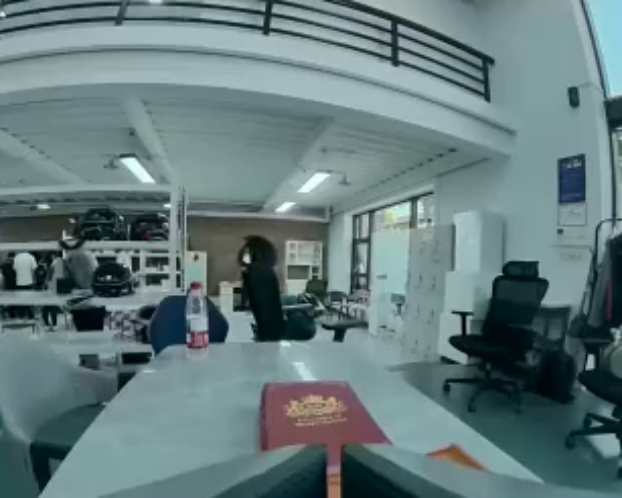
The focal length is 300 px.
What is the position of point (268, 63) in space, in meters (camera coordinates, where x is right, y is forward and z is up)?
(-0.357, 2.382, 1.531)

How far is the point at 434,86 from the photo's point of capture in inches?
106.97

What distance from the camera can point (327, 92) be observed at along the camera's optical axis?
2.51 m

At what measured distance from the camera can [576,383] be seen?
6.104 feet

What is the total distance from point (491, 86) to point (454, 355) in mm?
3299

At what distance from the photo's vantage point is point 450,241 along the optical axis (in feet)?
11.21

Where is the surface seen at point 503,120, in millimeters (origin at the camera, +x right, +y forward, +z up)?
(2053, 2924, 1469)

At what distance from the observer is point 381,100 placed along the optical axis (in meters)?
2.64

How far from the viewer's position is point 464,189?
3740mm

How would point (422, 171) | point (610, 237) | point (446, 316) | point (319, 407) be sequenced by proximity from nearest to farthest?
point (319, 407)
point (610, 237)
point (446, 316)
point (422, 171)

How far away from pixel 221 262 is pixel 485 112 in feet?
15.43

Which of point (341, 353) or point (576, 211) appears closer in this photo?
point (341, 353)

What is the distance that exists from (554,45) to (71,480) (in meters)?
4.28

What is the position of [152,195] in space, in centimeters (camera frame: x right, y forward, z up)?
(-131.1, 243.7, 47.1)

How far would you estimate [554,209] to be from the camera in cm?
249.0

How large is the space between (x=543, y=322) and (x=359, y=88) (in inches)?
104.15

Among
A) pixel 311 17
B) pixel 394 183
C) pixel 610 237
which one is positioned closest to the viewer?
pixel 610 237

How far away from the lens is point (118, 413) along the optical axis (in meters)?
0.49

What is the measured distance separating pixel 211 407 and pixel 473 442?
0.50 m

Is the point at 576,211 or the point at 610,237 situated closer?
the point at 610,237

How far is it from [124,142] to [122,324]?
2.53 metres

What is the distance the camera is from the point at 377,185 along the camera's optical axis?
18.485 feet

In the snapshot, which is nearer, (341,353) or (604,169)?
(341,353)
